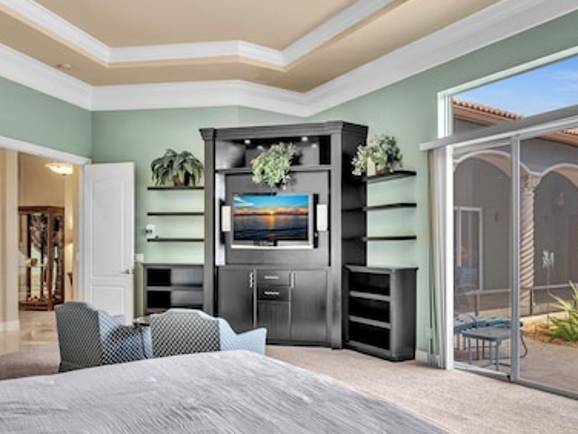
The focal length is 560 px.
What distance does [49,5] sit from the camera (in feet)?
17.4

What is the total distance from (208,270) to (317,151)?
6.22ft

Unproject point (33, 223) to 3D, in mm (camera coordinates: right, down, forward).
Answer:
(-4528, 151, 10682)

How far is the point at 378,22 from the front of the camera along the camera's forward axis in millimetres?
4932

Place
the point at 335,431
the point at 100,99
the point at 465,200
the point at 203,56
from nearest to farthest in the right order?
the point at 335,431
the point at 465,200
the point at 203,56
the point at 100,99

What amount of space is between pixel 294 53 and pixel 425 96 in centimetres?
147

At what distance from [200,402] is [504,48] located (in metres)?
3.93

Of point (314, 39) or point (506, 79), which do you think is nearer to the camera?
point (506, 79)

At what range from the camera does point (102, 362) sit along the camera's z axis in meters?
4.27

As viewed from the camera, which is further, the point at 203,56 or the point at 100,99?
the point at 100,99

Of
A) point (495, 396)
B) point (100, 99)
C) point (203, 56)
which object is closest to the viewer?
point (495, 396)

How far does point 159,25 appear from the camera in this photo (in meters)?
5.65

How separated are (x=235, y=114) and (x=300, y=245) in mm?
1842

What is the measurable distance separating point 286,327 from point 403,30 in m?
3.36

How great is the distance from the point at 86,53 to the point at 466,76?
3.79 metres

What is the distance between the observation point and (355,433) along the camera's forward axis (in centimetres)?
168

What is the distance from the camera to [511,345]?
15.1 feet

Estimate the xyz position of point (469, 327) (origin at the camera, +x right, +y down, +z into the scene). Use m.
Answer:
(1.71, 1.04, 5.10)

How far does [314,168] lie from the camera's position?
6338 millimetres

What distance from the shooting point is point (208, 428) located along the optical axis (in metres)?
1.80

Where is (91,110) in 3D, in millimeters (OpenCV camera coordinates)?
(-2388, -1294, 7332)

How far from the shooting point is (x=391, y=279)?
541 cm

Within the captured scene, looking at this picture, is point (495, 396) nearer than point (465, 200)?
Yes
